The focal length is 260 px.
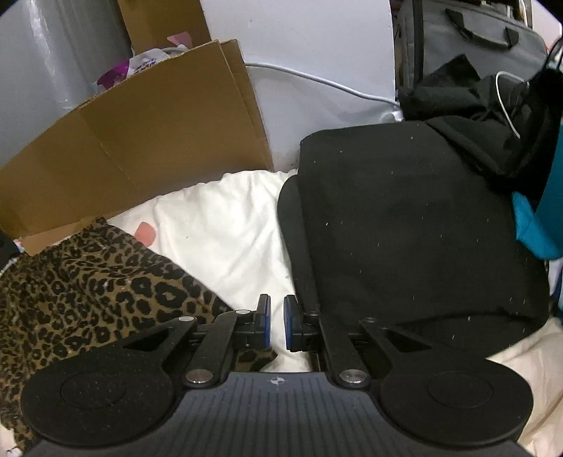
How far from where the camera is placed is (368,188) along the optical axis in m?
0.254

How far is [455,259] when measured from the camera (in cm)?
19.1

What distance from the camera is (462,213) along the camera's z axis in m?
0.213

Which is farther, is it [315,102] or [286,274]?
[315,102]

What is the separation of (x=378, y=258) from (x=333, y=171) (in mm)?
118

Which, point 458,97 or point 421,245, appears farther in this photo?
point 458,97

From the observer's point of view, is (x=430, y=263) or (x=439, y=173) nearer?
(x=430, y=263)

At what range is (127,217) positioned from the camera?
379 millimetres

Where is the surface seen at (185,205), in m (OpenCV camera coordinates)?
(-0.132, -0.044, 0.354)

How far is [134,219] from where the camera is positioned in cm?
36.9

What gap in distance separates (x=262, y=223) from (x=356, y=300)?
0.141 metres

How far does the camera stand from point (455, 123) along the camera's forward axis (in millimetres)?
269

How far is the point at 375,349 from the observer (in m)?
0.070

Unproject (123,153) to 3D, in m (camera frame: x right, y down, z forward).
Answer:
(-0.242, -0.130, 0.343)

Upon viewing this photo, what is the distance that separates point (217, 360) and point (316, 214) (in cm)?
21.1

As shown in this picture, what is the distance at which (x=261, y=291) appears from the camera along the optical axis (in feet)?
0.807

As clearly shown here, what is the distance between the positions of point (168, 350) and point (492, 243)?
10.54 inches
